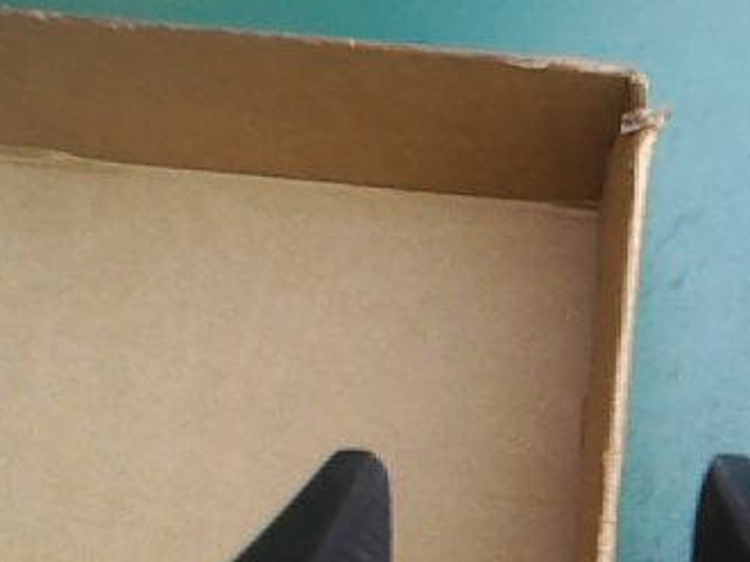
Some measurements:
claw tip to the box at column 134, row 268 distance	11 in
